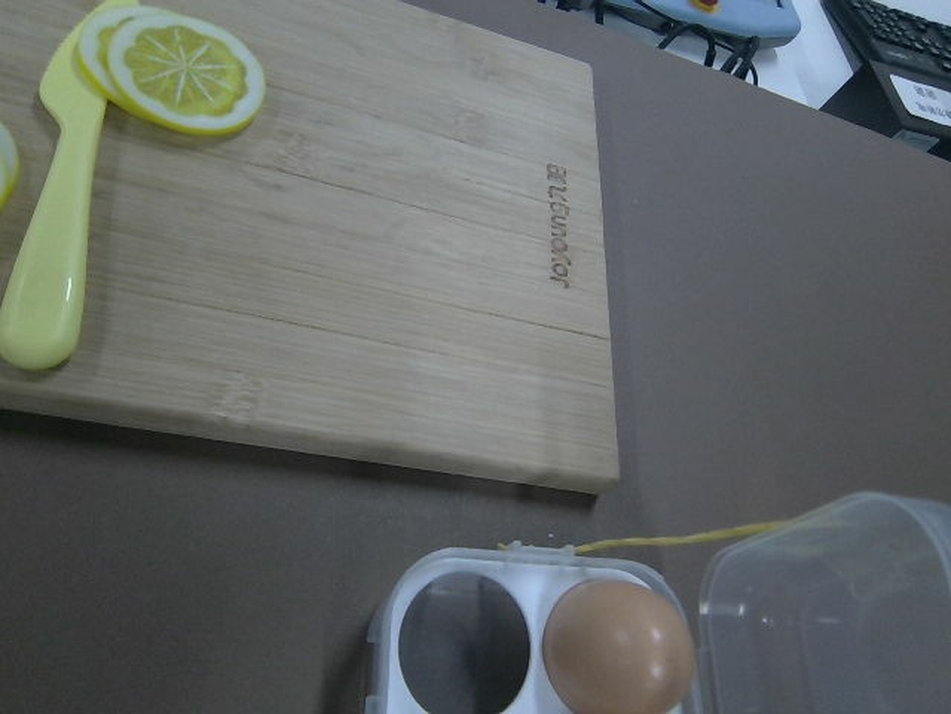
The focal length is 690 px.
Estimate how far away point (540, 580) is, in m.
0.22
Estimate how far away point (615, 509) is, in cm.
27.9
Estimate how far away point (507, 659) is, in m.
0.23
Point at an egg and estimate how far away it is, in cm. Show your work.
Pixel: (615, 643)
Endpoints: (543, 647), (693, 647)
Apparent span = 693 − 543 = 150 px
Actual span ≈ 4.4 cm
Depth = focal length × actual span / apparent span = 690 × 4.4 / 150 = 20.2 cm
